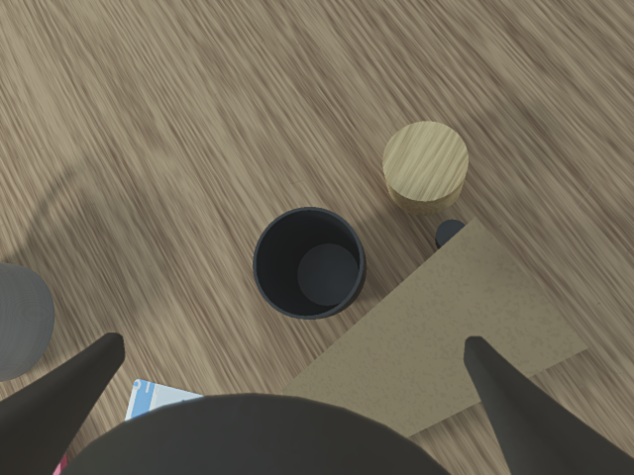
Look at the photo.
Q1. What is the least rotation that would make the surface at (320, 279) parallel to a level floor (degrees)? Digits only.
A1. 0

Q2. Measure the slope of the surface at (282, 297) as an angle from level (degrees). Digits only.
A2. 84

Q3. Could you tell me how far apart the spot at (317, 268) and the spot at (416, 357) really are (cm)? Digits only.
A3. 10.7

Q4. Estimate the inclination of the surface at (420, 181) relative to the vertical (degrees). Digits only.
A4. 90

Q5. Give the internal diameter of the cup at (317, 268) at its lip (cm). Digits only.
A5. 5.6

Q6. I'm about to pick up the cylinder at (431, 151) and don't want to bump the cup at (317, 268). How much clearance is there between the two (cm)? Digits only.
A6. 3.6

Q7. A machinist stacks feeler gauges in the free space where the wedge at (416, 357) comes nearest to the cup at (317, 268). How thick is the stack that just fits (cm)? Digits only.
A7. 1.1

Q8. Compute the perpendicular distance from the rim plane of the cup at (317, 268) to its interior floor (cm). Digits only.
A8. 5.9

